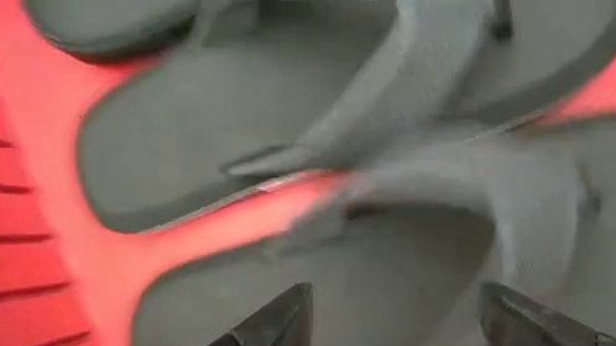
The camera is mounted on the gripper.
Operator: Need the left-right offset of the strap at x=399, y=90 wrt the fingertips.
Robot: Right: 0.2 inches.
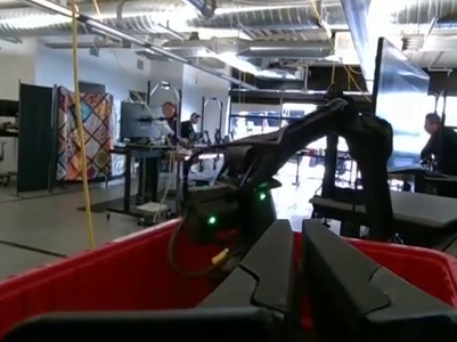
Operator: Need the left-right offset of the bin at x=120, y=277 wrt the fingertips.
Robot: Left: 7.5 inches.
